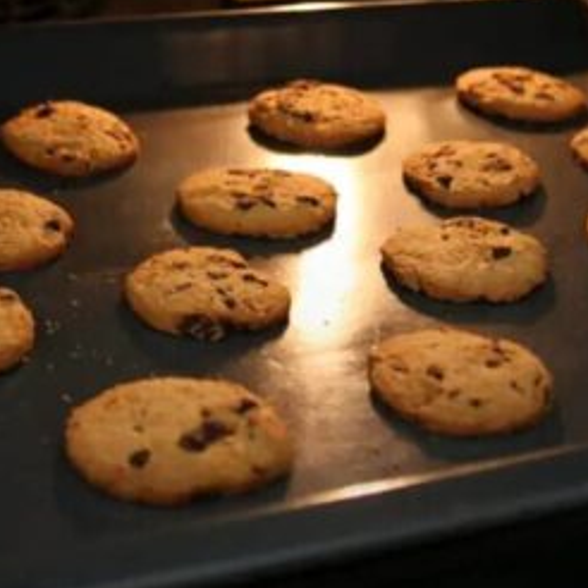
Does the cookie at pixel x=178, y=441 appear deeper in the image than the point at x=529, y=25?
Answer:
no
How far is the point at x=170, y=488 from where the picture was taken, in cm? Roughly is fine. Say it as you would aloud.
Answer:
sixty-three centimetres
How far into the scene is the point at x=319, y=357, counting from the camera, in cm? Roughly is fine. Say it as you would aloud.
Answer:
seventy-one centimetres
